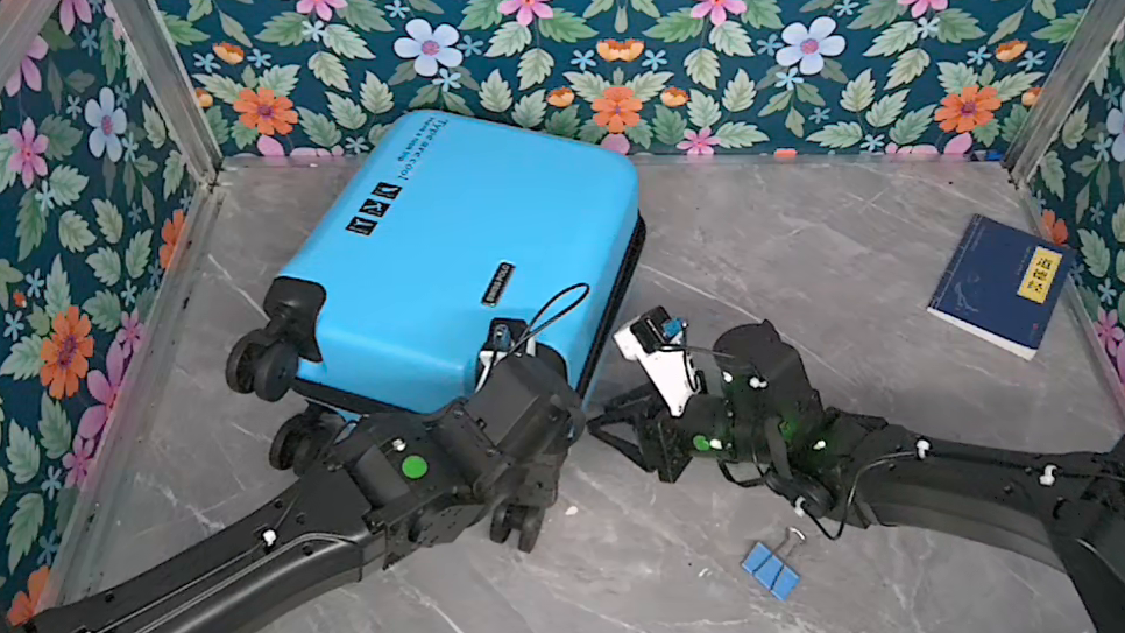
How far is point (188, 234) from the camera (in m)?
1.21
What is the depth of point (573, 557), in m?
0.88
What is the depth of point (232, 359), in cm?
78.8
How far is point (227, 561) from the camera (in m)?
0.46
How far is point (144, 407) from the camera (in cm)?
99.9
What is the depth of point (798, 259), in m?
1.12
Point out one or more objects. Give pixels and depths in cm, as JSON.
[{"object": "blue binder clip", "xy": [773, 569], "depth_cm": 84.7}]
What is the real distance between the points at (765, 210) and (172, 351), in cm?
78.9
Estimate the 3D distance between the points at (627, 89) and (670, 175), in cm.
13.8
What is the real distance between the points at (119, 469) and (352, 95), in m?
0.54
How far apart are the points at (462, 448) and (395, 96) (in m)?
0.70
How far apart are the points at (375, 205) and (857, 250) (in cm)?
63.2
